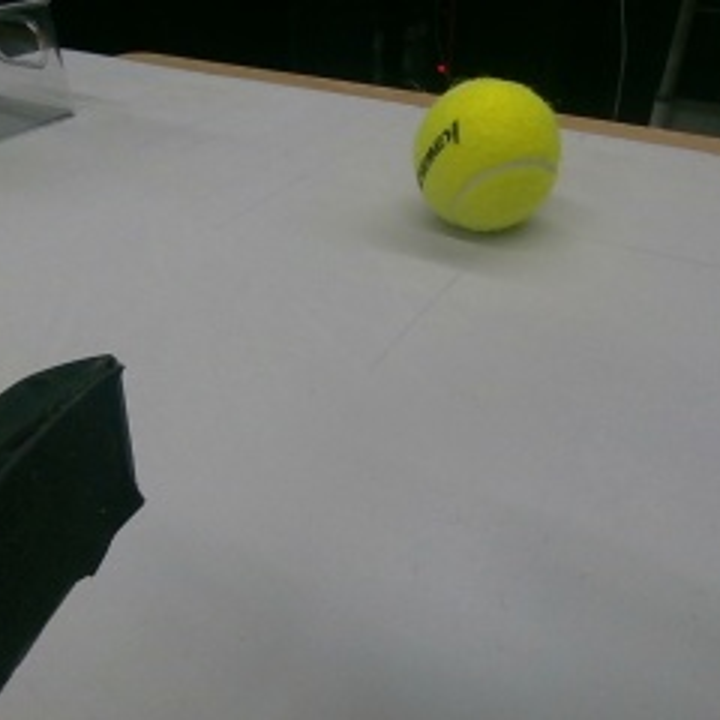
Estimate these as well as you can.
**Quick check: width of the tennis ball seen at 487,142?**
6.1 cm

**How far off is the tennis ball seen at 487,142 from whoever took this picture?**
26.1 cm

